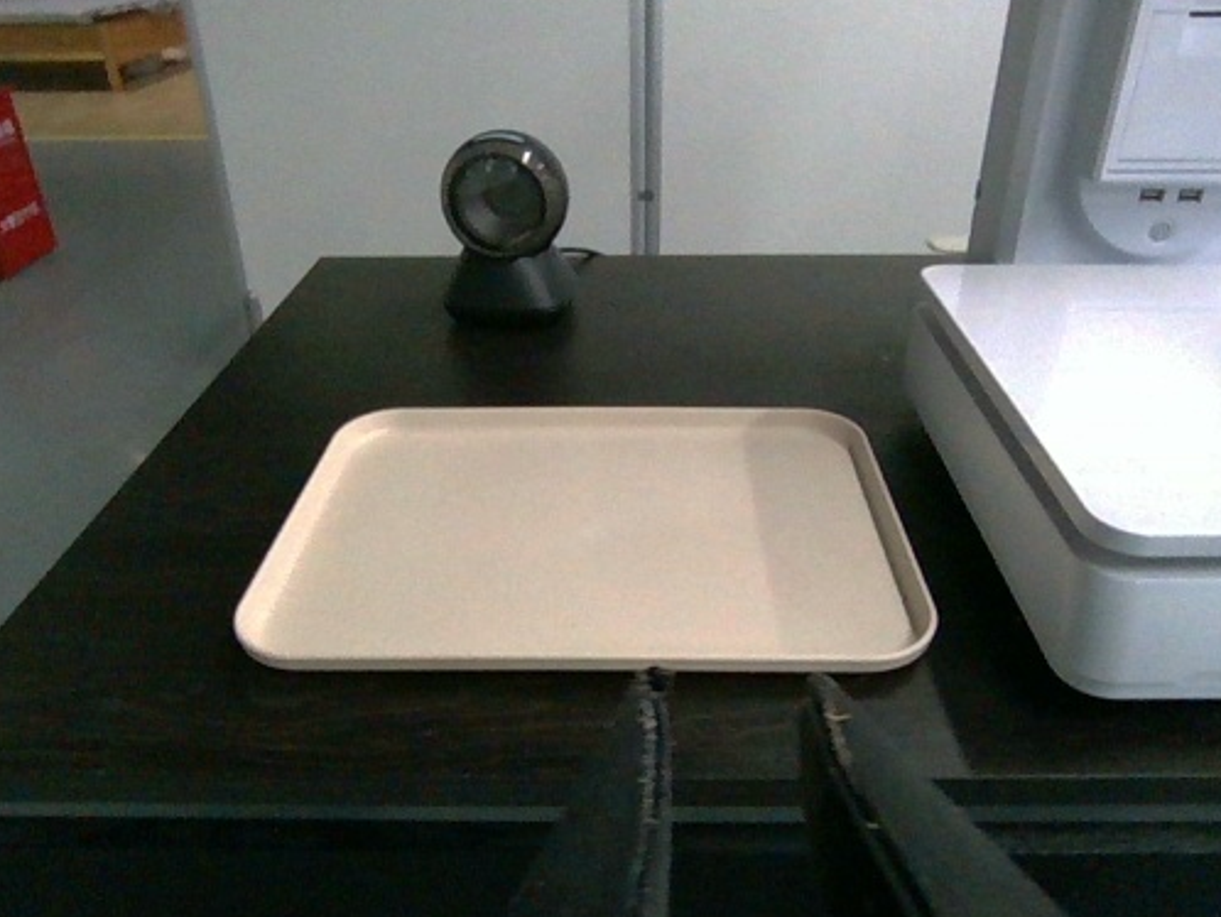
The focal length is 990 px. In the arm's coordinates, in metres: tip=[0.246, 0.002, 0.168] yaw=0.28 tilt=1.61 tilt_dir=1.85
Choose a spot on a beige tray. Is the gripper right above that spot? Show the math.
Beige tray: pixel (452, 538)
Going straight down, the gripper lands: below the picture
Offset right in the picture ≈ -0.099 m
Offset up in the picture ≈ 0.346 m
Picture right, in the arm's axes = (cos(yaw), sin(yaw)) = (cos(0.28), sin(0.28)) = (0.961, 0.276)
Picture up, in the arm's axes = (-sin(yaw), cos(yaw)) = (-0.276, 0.961)
Move = offset right · picture right + offset up · picture up = -0.099 · (0.961, 0.276) + 0.346 · (-0.276, 0.961) = (-0.191, 0.305) m
New position = tip + move = (0.246, 0.002) + (-0.191, 0.305) = (0.055, 0.307) m
Length of the move = √((-0.191)² + 0.305²) = 0.360 m
Lined up (within 0.02 m)? 0.360 ≥ 0.02, so no
